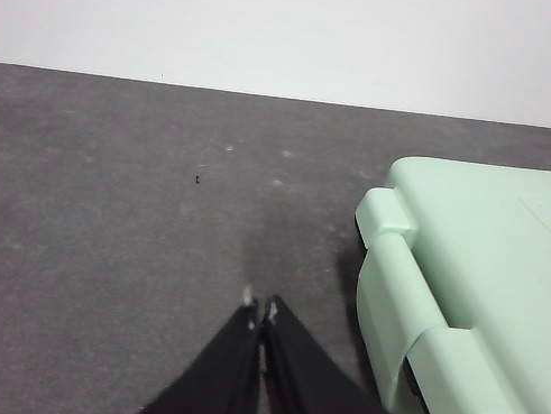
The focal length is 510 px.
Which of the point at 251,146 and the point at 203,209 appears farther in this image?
the point at 251,146

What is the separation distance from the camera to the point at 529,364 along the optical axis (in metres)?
0.198

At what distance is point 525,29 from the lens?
691 millimetres

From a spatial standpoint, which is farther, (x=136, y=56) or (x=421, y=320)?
(x=136, y=56)

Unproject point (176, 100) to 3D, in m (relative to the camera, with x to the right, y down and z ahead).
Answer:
(-0.127, -0.137, 0.648)

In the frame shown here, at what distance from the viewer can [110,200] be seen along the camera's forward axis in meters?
0.418

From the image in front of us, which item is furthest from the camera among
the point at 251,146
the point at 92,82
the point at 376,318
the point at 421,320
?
the point at 92,82

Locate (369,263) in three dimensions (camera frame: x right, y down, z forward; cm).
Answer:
(5.4, 3.2, 29.5)

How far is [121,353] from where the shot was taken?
0.933 feet

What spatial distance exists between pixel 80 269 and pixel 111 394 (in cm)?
10.4

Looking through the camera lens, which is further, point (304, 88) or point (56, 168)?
point (304, 88)

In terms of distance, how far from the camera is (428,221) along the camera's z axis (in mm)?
290

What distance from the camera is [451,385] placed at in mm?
197

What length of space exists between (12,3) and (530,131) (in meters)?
0.718

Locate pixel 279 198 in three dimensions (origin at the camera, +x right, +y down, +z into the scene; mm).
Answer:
(4, -8, 463)

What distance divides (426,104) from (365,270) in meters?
0.507

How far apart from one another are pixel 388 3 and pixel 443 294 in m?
0.518

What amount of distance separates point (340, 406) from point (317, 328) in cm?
24.5

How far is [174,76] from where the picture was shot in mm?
695

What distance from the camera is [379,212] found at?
304 mm

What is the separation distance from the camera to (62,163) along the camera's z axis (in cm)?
46.0

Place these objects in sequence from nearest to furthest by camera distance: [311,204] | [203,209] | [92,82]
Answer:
1. [203,209]
2. [311,204]
3. [92,82]

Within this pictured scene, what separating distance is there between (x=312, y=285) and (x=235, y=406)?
27.5 centimetres
